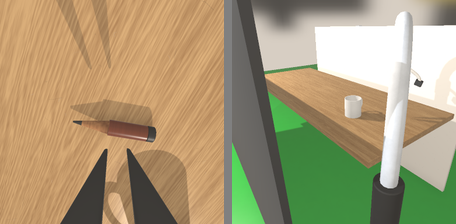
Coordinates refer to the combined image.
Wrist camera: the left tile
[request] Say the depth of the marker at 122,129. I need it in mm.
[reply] That's 170 millimetres.
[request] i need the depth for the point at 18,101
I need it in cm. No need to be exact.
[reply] Depth: 18 centimetres.
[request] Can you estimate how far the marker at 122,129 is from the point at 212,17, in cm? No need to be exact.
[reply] 14 centimetres
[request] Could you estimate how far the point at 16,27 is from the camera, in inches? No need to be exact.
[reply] 6 inches.
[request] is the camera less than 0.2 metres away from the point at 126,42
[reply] yes
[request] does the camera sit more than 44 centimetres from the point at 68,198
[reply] no
